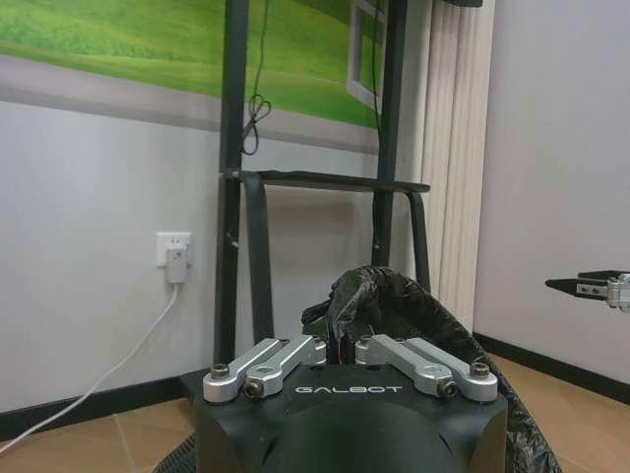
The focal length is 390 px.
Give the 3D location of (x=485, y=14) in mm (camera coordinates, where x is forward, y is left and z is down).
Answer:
(1324, -582, -787)

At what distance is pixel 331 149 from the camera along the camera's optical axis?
47.25 inches

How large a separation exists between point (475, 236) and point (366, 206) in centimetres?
44.8

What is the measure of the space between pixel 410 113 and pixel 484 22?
1.492ft

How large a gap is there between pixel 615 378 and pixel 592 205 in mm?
521

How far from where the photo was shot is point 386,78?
3.824 feet

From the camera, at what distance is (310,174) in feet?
2.62

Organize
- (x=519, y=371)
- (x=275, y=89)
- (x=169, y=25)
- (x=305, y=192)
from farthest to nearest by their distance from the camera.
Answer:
1. (x=519, y=371)
2. (x=305, y=192)
3. (x=275, y=89)
4. (x=169, y=25)

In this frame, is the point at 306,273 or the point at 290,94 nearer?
the point at 290,94

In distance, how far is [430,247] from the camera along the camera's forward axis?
50.49 inches

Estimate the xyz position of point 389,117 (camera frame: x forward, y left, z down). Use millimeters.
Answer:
(1165, -218, -376)

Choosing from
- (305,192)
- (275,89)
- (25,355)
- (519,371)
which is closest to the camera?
(25,355)

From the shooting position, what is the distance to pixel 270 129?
1.07 m

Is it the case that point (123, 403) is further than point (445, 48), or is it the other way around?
point (445, 48)

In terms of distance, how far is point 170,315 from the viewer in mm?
974

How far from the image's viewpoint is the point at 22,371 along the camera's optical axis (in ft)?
2.65

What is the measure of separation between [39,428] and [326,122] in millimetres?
1042

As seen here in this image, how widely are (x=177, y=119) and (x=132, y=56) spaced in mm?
158

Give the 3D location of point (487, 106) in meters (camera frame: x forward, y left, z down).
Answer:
(1.394, -0.618, -0.491)

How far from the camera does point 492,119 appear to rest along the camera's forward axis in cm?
141.2

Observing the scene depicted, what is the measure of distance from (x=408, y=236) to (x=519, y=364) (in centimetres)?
62.3

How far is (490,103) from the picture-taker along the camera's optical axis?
141.6 centimetres

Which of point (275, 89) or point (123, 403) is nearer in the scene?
point (123, 403)
